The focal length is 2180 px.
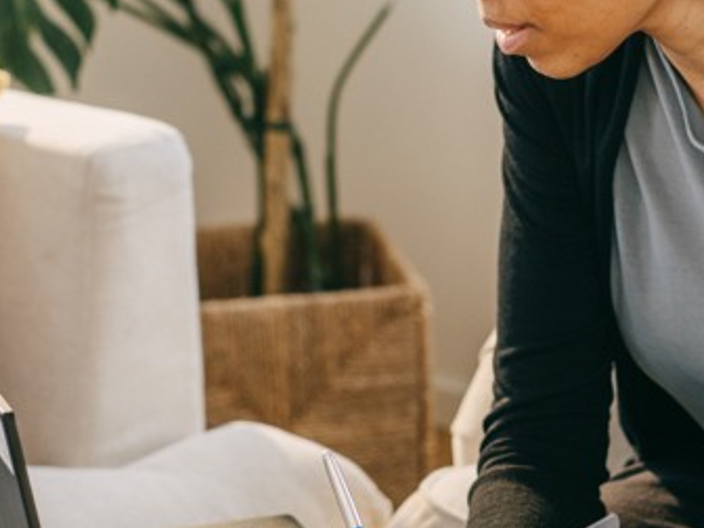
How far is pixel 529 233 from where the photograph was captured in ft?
4.60

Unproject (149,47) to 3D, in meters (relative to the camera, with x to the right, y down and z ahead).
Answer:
(-0.27, -0.29, 2.88)

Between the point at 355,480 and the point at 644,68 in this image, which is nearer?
the point at 644,68

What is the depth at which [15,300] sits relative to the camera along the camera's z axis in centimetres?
183

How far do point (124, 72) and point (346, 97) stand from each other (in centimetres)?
30

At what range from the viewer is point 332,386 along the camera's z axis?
7.97 ft

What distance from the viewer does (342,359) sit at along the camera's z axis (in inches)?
95.4

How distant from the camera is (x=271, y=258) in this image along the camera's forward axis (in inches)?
99.7

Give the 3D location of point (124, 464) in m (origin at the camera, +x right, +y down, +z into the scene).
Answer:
(-0.19, 0.17, 1.85)

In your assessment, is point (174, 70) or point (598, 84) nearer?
point (598, 84)

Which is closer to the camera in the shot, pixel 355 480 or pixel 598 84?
pixel 598 84

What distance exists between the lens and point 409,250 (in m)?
2.89

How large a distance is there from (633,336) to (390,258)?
3.77 feet

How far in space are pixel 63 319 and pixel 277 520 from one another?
454 millimetres

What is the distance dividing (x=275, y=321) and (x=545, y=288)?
1.02 meters

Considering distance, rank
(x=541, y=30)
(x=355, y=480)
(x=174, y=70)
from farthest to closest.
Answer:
(x=174, y=70), (x=355, y=480), (x=541, y=30)

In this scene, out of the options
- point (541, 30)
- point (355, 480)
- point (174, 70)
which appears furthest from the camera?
point (174, 70)

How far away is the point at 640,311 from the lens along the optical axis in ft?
4.55

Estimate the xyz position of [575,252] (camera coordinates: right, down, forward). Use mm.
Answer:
(142, -8, 1393)

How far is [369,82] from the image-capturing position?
111 inches

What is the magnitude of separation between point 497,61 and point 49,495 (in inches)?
20.8

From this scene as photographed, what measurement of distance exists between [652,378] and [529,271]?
0.11 meters

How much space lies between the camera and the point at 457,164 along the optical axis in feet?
9.08
